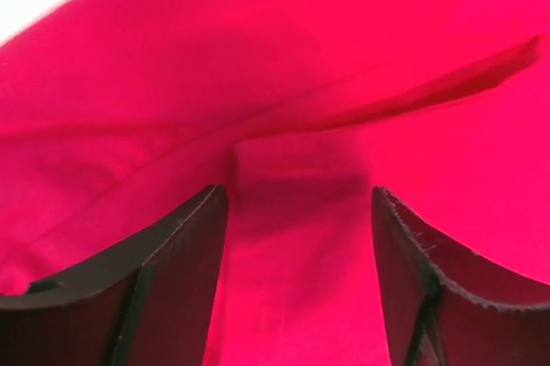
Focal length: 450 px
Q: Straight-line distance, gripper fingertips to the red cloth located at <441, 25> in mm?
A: 73mm
